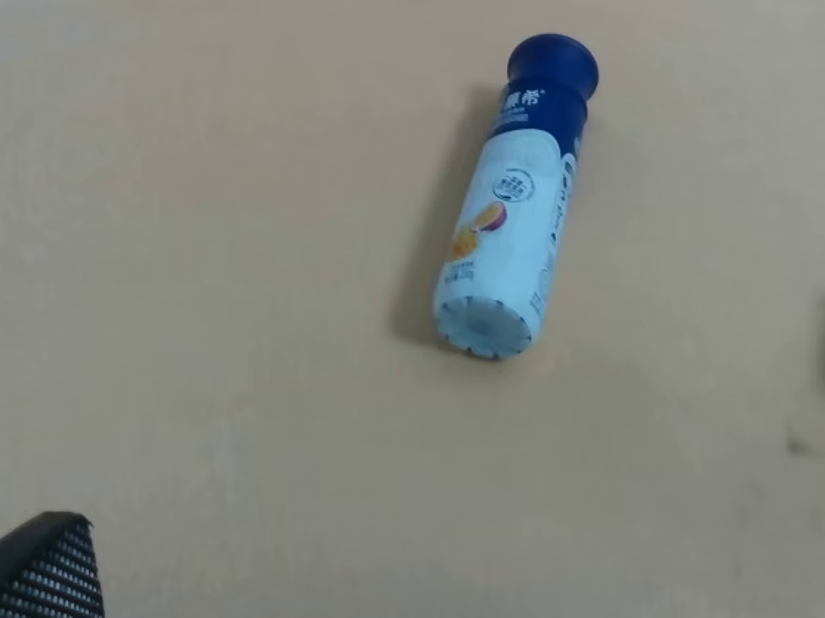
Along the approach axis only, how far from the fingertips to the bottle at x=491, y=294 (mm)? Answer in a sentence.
Projected onto the approach axis, the distance from the fingertips to the bottle comes to 260 mm.
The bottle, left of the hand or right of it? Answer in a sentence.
To reach the bottle, the hand has to go right.
